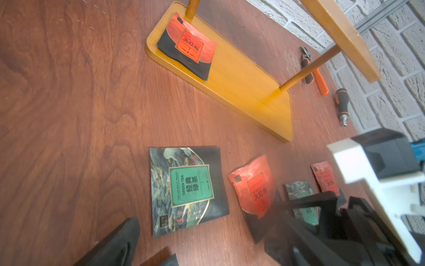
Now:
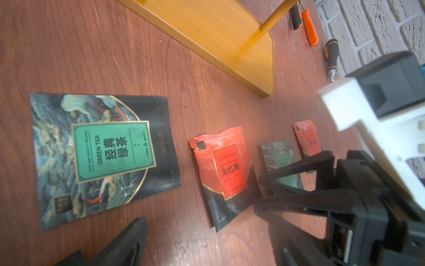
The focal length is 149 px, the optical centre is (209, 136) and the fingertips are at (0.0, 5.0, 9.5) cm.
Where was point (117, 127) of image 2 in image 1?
[192, 169]
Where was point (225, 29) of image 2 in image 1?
[254, 93]
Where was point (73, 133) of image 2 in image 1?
[169, 173]
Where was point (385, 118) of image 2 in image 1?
[384, 180]
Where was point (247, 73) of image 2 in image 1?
[271, 124]
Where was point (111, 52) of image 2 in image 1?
[186, 117]
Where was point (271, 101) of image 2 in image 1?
[291, 145]
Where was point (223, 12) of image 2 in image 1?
[253, 80]
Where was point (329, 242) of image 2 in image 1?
out of view
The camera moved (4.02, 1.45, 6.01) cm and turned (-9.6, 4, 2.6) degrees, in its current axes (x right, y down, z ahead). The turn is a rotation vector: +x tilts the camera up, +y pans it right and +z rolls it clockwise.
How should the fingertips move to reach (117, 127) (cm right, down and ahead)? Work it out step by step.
In image 1: (192, 169)
Lens distortion: small
Without the rotation = (192, 169) rotated by (9.6, -4, -2.6) degrees = (183, 145)
Disparity in x = 183 - 117 = 66 px
Pixels from centre = 183 - 209 = -26 px
Depth = (focal length · move right - pixels from centre · move ahead) / disparity = (149 · 4.02 - (-26) · 6.01) / 66 = (598.98 - (-156.26)) / 66 = 755.24 / 66 = 11.4 cm
Right of the camera = (x - centre x) · depth / focal length = (117 - 209) · 11.4 / 149 = -7.0 cm
Down from the camera = (y - centre y) · depth / focal length = (127 - 136) · 11.4 / 149 = -0.7 cm
Offset = (right, down, depth) - fingertips = (-7.0, -0.7, 11.4) - (0.0, 5.0, 9.5) = (-7.0, -5.7, 1.9) cm
If I closed now, would that point be between the fingertips? no
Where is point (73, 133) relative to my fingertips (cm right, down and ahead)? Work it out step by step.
In image 1: (169, 173)
Lens distortion: small
Without the rotation = (169, 173) rotated by (9.6, -4, -2.6) degrees = (160, 150)
Disparity in x = 160 - 73 = 87 px
Pixels from centre = 160 - 209 = -49 px
Depth = (focal length · move right - pixels from centre · move ahead) / disparity = (149 · 4.02 - (-49) · 6.01) / 87 = (598.98 - (-294.49)) / 87 = 893.47 / 87 = 10.3 cm
Right of the camera = (x - centre x) · depth / focal length = (73 - 209) · 10.3 / 149 = -9.4 cm
Down from the camera = (y - centre y) · depth / focal length = (133 - 136) · 10.3 / 149 = -0.2 cm
Offset = (right, down, depth) - fingertips = (-9.4, -0.2, 10.3) - (0.0, 5.0, 9.5) = (-9.4, -5.2, 0.8) cm
If I closed now, would that point be between the fingertips? no
